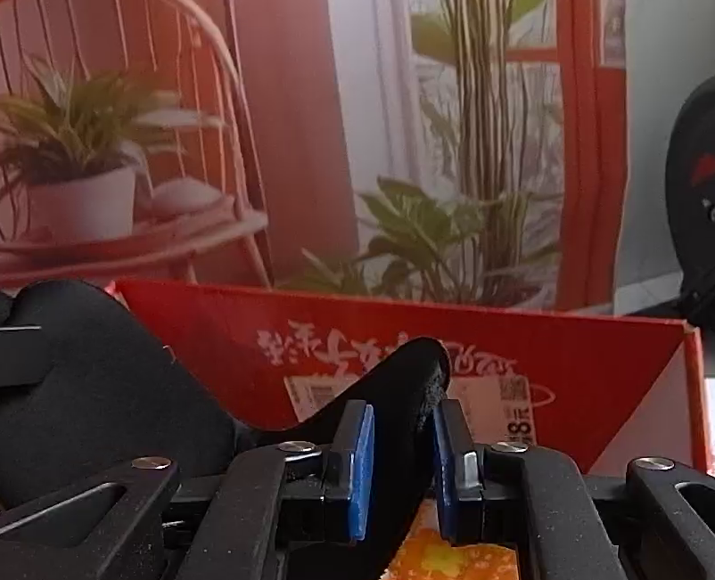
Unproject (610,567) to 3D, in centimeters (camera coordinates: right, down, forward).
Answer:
(2.7, 3.0, 6.4)

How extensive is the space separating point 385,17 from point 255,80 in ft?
0.554

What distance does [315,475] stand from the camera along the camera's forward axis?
101mm

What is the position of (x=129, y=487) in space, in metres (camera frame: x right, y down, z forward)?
(-0.032, 0.027, 0.086)

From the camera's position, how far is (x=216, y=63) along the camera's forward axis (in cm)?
72.9

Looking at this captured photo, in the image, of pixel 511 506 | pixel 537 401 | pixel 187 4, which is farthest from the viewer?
pixel 187 4

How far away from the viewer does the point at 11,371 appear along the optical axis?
18.7 cm

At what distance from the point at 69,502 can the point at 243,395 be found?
0.297 metres

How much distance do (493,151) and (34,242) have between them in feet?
1.991

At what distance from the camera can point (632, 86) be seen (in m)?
1.146

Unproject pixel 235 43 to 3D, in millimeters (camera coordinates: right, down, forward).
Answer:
(-142, -281, 720)

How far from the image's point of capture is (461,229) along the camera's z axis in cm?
88.1

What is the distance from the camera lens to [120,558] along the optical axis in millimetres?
70

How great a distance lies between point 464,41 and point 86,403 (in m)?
0.683

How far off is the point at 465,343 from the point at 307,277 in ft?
1.953

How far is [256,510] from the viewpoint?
0.081 meters

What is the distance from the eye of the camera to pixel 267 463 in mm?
96

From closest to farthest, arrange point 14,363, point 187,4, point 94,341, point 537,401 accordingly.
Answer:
point 14,363 → point 94,341 → point 537,401 → point 187,4

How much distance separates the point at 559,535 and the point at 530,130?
0.814 meters

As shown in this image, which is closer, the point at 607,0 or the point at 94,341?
the point at 94,341

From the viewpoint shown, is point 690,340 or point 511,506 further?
point 690,340

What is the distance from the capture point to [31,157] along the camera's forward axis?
28.93 inches

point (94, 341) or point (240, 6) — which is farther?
point (240, 6)
